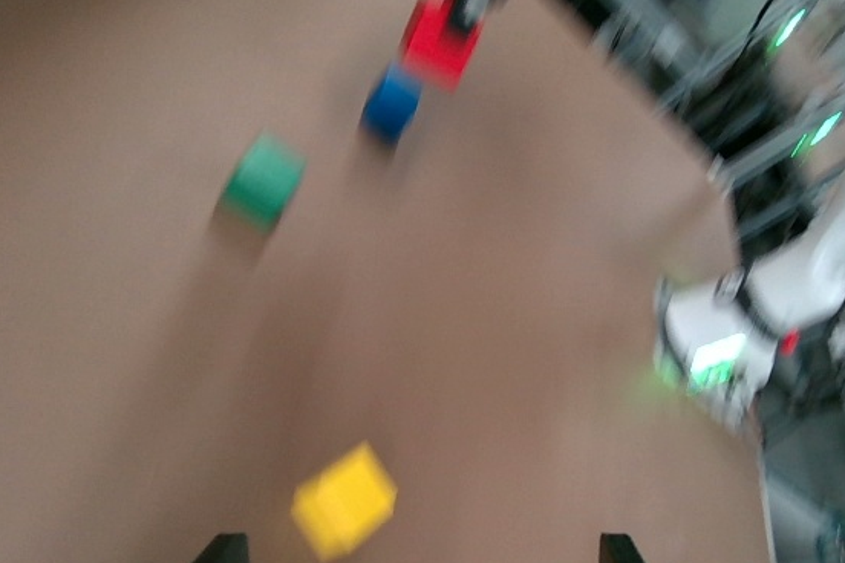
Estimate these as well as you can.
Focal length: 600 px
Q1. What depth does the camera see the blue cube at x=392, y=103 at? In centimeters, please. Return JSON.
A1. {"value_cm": 68.5}

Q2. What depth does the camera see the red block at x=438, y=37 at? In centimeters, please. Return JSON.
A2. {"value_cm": 55.5}

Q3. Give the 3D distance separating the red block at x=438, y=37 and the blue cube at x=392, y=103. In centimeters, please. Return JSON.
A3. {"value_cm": 14.4}

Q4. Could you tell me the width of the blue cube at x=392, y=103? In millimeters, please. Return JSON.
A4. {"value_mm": 54}

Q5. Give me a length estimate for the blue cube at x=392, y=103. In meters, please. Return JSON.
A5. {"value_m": 0.082}

